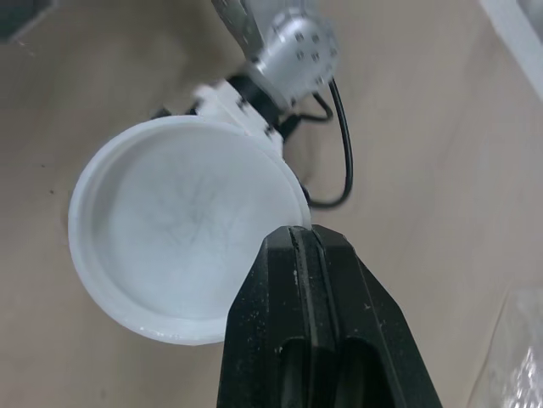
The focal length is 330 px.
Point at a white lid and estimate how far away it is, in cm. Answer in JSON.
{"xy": [176, 204], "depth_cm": 10.6}
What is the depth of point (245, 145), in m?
0.103
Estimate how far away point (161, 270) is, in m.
0.105
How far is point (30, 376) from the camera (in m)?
0.189
